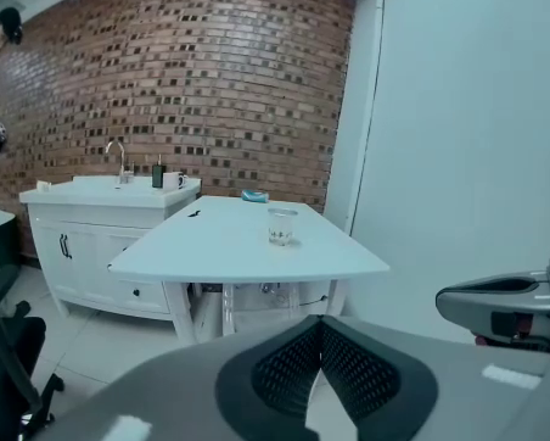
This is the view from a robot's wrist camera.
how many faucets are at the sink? One
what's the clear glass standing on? A white tabletop
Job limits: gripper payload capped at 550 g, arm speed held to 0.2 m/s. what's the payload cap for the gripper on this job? The gripper payload is capped at 550 g.
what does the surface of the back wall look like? It's reddish-brown brick with darker, blackish bricks scattered through it.
Is the gap between the camera and the point at (217, 130) smaller than 60 inches? True or false? True.
